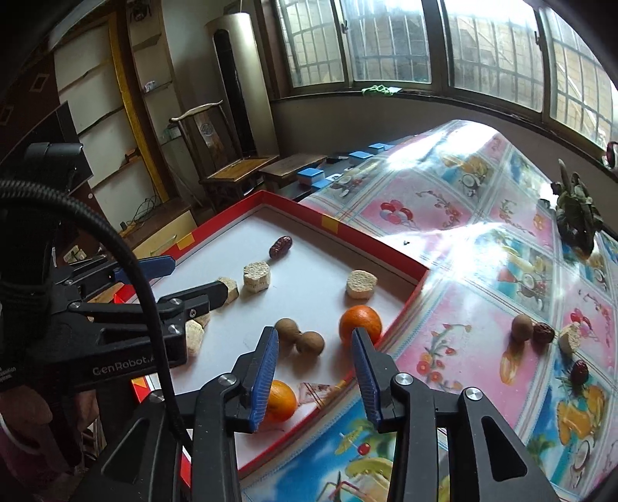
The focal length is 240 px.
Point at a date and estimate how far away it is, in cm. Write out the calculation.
Location: (282, 245)
Edge pixels: (270, 257), (290, 237)
Size in pixels = √((290 − 270)² + (257 − 237)²) = 28 px
True size ≈ 3.1 cm
Depth = focal length × true size ÷ size in pixels = 240 × 3.1 ÷ 28 = 26.6 cm
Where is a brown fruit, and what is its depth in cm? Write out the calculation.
Location: (309, 342)
Edge pixels: (297, 340), (324, 345)
Size in pixels = √((324 − 297)² + (345 − 340)²) = 27 px
True size ≈ 2.1 cm
Depth = focal length × true size ÷ size in pixels = 240 × 2.1 ÷ 27 = 18.7 cm
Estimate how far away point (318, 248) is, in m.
0.270
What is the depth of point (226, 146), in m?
1.502
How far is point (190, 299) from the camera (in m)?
0.121
